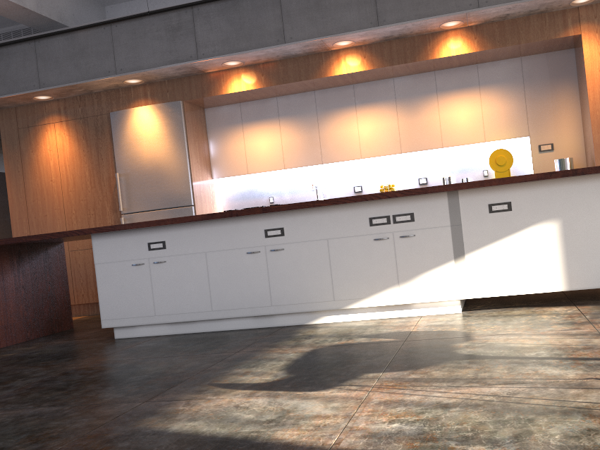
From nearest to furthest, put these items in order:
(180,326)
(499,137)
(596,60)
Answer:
(180,326), (596,60), (499,137)

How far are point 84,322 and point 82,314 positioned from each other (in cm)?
91

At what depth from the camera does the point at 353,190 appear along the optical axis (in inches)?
304

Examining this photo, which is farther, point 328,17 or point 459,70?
point 459,70

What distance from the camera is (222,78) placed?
291 inches

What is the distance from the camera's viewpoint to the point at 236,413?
2622 mm

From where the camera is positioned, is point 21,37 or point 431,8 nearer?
point 431,8

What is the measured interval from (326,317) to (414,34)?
3406mm

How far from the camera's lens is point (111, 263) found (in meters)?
5.42

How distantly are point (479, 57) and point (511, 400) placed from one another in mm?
5238

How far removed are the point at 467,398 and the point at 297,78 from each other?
5299 mm

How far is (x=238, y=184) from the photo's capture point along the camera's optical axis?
26.9 ft

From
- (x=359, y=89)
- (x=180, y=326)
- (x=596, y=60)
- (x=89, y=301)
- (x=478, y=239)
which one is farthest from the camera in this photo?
(x=89, y=301)

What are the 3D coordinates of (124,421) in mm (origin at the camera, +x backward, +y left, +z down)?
(-2729, 749, 843)

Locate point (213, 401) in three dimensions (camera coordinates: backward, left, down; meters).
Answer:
(-2.87, 0.39, 0.81)

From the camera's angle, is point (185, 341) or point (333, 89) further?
point (333, 89)

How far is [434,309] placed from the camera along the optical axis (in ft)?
15.3

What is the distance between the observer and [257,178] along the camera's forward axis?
811 centimetres

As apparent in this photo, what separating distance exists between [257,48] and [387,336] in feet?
12.8

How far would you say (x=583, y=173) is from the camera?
4.17m

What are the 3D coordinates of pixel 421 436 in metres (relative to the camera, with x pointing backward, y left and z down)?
(-2.05, -0.41, 0.70)

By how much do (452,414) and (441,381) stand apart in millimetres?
486

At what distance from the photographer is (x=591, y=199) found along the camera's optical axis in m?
4.26
